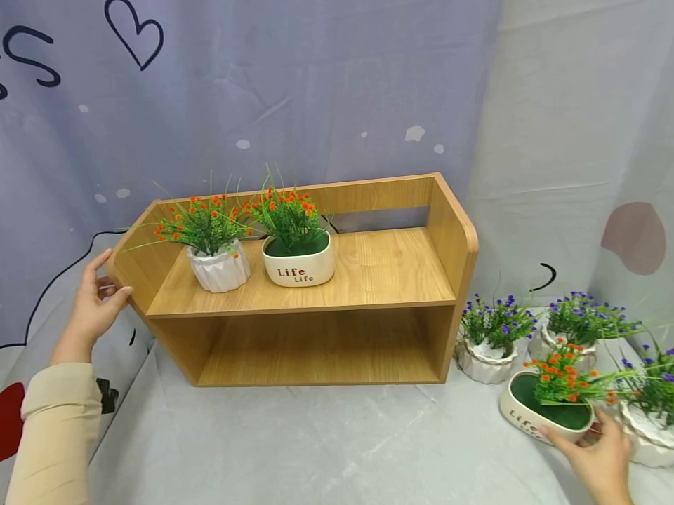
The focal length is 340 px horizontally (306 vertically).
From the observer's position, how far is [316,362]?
2.367ft

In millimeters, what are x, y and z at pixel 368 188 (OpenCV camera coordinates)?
(51, -119, 586)

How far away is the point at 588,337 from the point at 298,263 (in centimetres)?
50.4

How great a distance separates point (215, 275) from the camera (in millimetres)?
528

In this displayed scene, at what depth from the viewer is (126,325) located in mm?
724

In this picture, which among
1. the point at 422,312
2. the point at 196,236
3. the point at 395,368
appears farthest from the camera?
the point at 422,312

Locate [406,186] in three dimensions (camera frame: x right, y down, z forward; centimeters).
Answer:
(11.4, -12.2, 58.8)

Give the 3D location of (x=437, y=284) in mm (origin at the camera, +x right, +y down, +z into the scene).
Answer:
(149, 53, 533)

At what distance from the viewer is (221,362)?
0.732 m

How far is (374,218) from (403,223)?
56mm

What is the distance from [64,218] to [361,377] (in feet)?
2.119

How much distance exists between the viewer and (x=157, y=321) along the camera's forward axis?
55.5cm

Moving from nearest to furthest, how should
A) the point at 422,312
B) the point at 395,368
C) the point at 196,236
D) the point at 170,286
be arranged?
the point at 196,236
the point at 170,286
the point at 395,368
the point at 422,312

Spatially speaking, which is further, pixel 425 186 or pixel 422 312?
pixel 422 312

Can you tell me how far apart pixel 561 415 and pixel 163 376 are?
74.4 cm

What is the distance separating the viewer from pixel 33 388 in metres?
0.331

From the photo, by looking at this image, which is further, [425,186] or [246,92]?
[425,186]

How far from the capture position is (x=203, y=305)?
536 millimetres

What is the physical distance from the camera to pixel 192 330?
647 mm

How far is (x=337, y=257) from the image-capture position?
0.608 m

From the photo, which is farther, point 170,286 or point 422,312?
point 422,312

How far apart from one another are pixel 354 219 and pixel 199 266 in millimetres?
299

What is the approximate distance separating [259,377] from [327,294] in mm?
310
